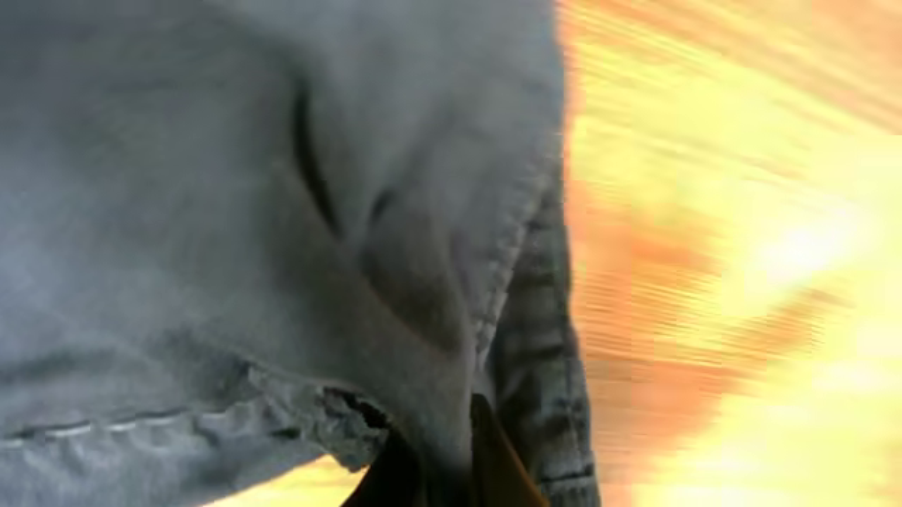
Input: If I want the jaws centered on the black garment located at [279, 166] vertically in the wrist view, how far up or down do I go?
Output: 0.026m up
Input: I need to line up with the black garment located at [279, 166]. How far sideways?
Output: 0.065m to the left
